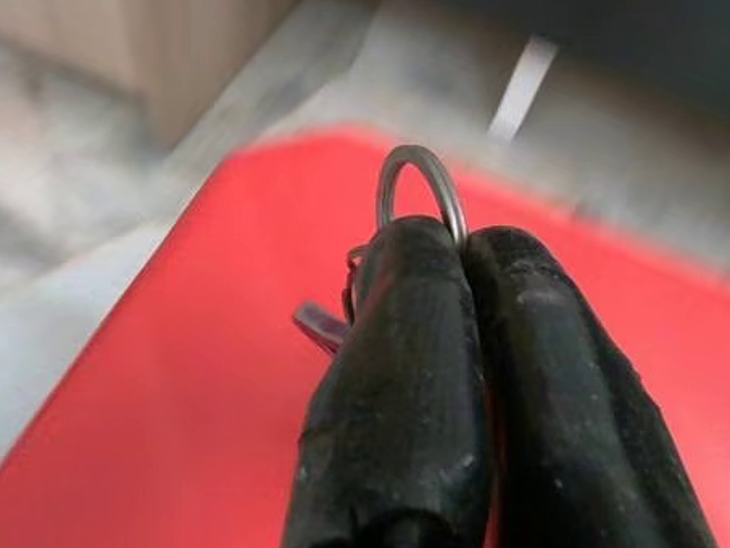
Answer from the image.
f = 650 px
the camera and the spot at pixel (15, 363) less than 90 cm apart? (Y/N)
Y.

Say the depth of the spot at pixel (519, 381).
Approximately 6.2 cm.

I'd like the distance from the camera to the spot at pixel (60, 174).
Approximately 78.6 cm.

If I'm looking through this camera, how far away is the spot at pixel (111, 318)?
Approximately 21.2 cm.

Camera distance of the spot at pixel (655, 202)?
Approximately 87.4 cm.

Report the depth value at the spot at pixel (126, 237).
Approximately 75.1 cm.

Distance between the spot at pixel (126, 237) and the spot at pixel (287, 176) please
Approximately 56.2 cm.

Range to the spot at pixel (287, 176)?
Approximately 24.1 cm.

